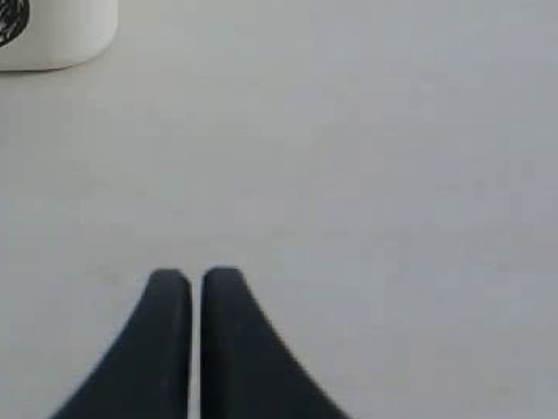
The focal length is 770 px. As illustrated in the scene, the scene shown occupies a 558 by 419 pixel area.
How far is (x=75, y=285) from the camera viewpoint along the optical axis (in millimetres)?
336

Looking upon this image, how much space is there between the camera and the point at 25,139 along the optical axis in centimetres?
40.5

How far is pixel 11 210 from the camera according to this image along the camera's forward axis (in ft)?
1.200

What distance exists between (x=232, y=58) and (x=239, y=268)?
179mm

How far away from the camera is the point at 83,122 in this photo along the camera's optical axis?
42.1cm

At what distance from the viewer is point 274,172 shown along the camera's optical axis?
0.404 metres

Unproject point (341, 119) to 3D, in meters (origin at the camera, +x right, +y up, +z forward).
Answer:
(0.036, 0.052, 0.445)

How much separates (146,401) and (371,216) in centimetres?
31.1

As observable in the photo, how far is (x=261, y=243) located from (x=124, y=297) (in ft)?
0.230

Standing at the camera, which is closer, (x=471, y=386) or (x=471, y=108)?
(x=471, y=386)

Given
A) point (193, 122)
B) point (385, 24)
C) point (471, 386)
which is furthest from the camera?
point (385, 24)

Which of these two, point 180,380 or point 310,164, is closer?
point 180,380

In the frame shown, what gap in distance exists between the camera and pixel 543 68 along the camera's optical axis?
0.506 m

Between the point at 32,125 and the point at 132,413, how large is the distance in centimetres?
36.3

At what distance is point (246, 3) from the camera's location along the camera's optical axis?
1.766 feet

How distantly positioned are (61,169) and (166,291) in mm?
299

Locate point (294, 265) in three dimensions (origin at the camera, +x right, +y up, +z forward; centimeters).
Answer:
(0.7, -2.5, 35.8)

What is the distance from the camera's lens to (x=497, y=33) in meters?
0.534

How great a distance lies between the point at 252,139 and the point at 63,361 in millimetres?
166

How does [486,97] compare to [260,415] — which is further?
[486,97]

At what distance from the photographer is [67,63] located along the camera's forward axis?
1.492ft

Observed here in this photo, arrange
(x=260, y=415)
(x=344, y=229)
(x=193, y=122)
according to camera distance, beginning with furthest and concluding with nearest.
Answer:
(x=193, y=122) → (x=344, y=229) → (x=260, y=415)

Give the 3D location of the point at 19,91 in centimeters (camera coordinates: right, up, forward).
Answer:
(-15.2, 6.9, 43.8)
